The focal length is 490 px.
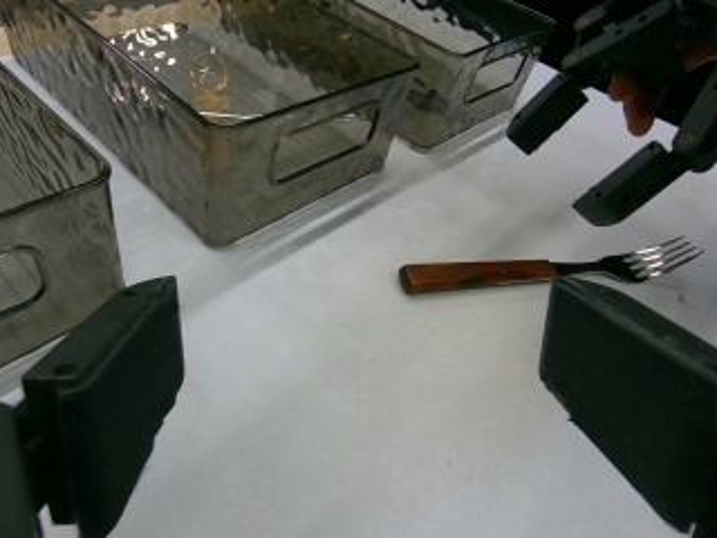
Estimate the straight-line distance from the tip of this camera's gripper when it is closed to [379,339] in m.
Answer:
0.135

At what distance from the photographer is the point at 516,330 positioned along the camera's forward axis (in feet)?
0.887

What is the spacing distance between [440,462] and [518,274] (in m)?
0.128

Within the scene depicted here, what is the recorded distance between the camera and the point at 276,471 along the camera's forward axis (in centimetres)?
19.0

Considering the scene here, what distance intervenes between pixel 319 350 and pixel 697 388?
181 millimetres

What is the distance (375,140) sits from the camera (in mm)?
311

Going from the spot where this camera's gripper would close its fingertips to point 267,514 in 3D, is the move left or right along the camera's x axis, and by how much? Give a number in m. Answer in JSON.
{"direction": "left", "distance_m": 0.035}

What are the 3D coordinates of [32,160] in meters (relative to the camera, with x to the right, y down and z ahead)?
(-0.165, -0.055, 0.233)

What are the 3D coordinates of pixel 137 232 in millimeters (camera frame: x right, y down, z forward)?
(-121, -20, 258)

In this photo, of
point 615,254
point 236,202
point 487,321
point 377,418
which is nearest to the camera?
point 377,418

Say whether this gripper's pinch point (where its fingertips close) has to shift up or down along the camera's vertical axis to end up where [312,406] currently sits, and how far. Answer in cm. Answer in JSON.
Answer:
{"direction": "down", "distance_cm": 5.3}

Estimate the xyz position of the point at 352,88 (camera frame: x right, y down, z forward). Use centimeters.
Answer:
(-0.3, -9.5, 25.7)

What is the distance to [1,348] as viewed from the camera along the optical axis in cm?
18.2

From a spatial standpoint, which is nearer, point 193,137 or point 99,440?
point 99,440

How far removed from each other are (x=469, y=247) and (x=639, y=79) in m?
0.123

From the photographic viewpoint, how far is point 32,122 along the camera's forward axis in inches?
8.14

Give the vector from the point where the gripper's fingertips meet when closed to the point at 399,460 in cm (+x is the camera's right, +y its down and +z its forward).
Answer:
(1.6, 7.3, 9.1)

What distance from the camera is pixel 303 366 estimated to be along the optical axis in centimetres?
22.5

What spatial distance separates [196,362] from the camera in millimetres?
214

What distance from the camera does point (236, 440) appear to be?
7.64 inches

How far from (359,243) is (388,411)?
0.351 feet

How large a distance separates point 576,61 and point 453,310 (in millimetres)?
141

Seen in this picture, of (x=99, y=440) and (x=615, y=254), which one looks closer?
(x=99, y=440)

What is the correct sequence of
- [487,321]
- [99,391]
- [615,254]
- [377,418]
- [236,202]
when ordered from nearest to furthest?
[99,391]
[377,418]
[236,202]
[487,321]
[615,254]

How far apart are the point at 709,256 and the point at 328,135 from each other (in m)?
0.285

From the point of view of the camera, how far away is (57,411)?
59 mm

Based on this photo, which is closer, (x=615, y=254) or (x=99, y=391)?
(x=99, y=391)
